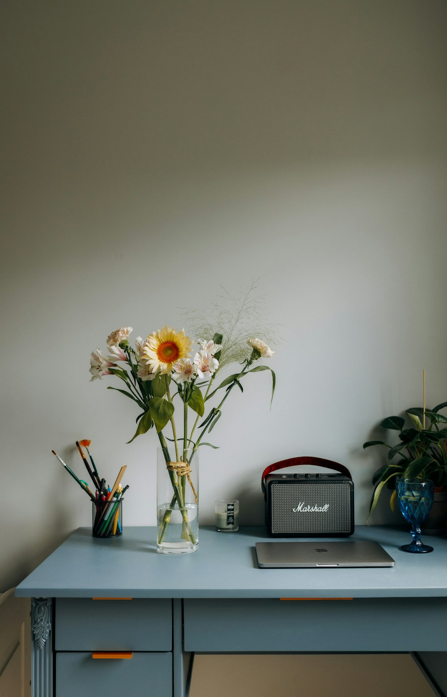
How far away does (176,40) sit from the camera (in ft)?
5.65

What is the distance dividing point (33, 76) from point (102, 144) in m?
0.32

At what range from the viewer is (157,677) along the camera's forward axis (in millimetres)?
1179

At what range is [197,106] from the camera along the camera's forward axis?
1718mm

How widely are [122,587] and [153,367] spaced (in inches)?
20.0

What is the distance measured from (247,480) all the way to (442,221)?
3.49ft

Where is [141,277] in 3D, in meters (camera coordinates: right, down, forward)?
(-0.27, -0.23, 1.70)

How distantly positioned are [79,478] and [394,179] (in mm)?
1418

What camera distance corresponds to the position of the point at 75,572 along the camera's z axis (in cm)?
125

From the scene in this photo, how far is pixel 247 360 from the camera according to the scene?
1472 millimetres

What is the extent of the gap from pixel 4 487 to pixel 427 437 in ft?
4.37

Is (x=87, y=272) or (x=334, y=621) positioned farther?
(x=87, y=272)

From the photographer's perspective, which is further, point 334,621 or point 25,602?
point 25,602

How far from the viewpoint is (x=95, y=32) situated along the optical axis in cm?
173

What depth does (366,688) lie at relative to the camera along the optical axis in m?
1.64

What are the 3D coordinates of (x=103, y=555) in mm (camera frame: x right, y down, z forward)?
(-316, 548, 1366)

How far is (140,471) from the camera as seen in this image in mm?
1669

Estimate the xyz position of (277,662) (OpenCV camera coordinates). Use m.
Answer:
(0.18, 1.01, 1.67)

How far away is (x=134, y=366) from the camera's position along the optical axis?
1.40 m

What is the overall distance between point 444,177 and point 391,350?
0.60m
